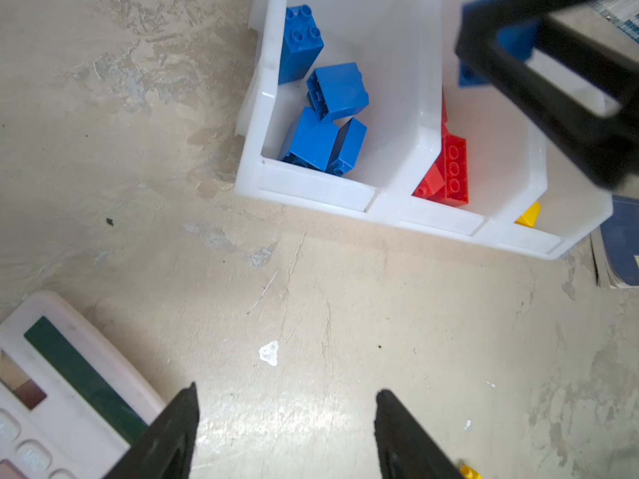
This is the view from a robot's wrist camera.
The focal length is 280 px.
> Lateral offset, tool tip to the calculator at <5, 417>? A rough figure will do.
Left by 141 mm.
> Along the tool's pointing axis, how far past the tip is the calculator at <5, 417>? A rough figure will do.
Approx. 32 mm.
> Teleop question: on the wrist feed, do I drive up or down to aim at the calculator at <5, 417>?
Down.
